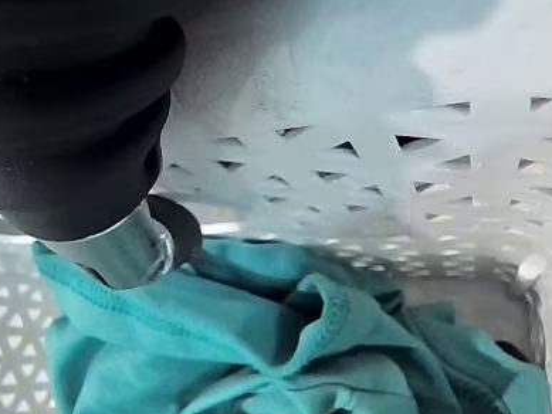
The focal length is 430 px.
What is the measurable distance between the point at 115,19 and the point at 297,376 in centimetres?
10.7

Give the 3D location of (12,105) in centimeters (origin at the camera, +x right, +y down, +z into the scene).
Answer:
(-2.8, -1.1, 4.6)

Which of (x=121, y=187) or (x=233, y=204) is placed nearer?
(x=121, y=187)

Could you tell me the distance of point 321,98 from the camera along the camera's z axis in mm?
69

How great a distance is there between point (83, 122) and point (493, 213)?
0.09 meters

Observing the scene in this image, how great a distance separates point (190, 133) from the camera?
83 millimetres

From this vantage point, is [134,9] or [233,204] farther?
[233,204]

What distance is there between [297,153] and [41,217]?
4.7 centimetres

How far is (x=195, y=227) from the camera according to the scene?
0.347ft

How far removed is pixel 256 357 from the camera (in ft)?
0.41

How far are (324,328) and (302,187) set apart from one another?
0.145 ft

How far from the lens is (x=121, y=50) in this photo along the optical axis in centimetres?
4.9

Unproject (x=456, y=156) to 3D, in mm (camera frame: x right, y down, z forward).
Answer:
(33, -9, 80)

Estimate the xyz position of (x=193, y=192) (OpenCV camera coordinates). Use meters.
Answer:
(-0.020, -0.004, 0.106)

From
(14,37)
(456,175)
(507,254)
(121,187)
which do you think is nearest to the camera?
(14,37)

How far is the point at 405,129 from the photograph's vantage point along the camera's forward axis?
0.241ft

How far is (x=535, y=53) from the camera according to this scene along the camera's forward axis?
0.05 metres

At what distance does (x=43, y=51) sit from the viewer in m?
0.04

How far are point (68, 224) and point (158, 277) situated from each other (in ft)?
0.10

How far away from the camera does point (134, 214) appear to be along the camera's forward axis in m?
0.08

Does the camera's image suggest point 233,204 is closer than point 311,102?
No

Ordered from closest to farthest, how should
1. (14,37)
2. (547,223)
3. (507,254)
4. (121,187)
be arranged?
1. (14,37)
2. (121,187)
3. (547,223)
4. (507,254)

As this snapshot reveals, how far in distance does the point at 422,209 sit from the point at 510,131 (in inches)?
1.58
